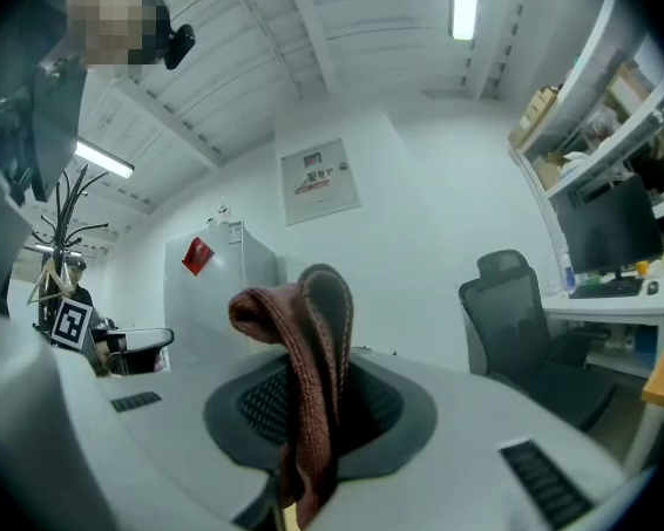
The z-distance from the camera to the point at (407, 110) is 125 cm.
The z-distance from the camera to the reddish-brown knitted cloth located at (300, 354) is 8 cm.
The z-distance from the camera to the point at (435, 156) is 114 cm.
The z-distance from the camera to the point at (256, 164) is 151 cm.
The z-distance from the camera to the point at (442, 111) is 118 cm.
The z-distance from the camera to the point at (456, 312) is 80 cm.
